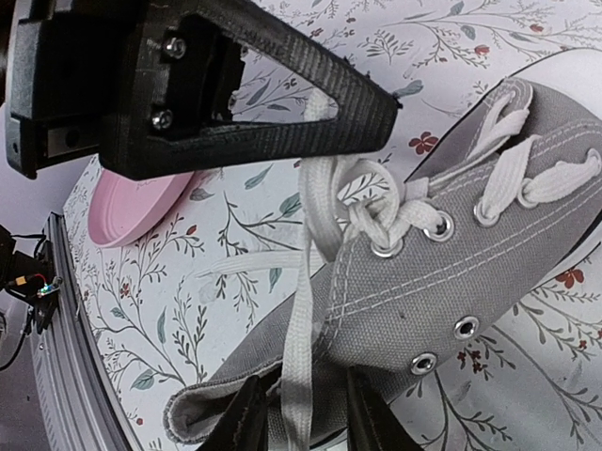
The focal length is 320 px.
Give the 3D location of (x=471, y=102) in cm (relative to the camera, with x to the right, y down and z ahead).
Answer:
(10.2, -7.3, 16.5)

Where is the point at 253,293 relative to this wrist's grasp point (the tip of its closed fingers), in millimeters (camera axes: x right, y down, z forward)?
(-30, -11, 92)

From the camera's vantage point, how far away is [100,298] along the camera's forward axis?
0.913ft

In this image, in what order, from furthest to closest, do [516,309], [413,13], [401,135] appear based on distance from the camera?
[413,13], [401,135], [516,309]

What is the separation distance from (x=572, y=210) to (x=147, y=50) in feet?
0.44

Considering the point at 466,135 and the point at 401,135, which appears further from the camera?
the point at 401,135

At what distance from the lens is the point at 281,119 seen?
0.25 m

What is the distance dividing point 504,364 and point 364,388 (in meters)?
0.07

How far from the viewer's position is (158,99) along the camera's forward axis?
7.8 centimetres

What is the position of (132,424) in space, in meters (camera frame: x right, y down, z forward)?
(-0.129, 0.153, 0.187)

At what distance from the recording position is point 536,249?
0.08m

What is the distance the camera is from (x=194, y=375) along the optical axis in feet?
0.59

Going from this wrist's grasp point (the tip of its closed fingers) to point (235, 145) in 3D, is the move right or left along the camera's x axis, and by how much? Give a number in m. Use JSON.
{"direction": "left", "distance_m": 0.019}

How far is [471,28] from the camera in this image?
0.19m

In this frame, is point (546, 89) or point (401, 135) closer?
point (546, 89)

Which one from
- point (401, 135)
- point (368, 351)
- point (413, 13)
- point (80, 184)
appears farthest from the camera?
point (80, 184)

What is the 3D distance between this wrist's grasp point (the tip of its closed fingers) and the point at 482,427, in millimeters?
78

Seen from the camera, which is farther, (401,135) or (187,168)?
(401,135)

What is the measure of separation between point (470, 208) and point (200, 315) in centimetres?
17.5

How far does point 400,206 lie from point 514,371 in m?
0.09

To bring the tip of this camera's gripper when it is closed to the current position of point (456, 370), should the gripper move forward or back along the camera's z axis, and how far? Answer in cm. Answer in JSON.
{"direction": "forward", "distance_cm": 2.1}

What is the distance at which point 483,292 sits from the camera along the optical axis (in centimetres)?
8.2

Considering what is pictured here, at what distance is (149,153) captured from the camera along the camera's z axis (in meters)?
0.08

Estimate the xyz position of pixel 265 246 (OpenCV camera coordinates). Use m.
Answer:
(-0.022, 0.014, 0.196)

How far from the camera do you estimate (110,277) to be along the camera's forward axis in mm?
282

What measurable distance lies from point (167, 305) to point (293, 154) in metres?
0.18
